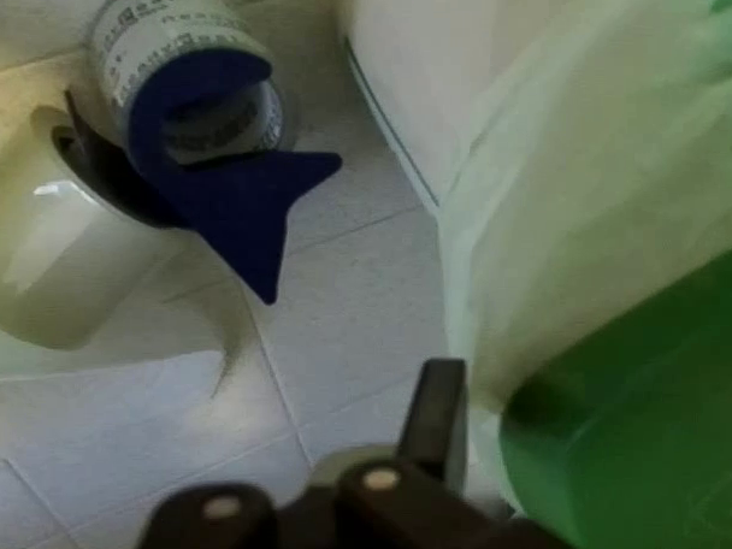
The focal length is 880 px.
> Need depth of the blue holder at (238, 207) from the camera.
The camera is 27.8 centimeters from the blue holder at (238, 207).
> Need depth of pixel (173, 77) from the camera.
The camera is 25.1 centimeters from pixel (173, 77).
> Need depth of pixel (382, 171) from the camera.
The camera is 36.0 centimeters from pixel (382, 171).
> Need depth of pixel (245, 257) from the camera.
The camera is 28.8 centimeters from pixel (245, 257).
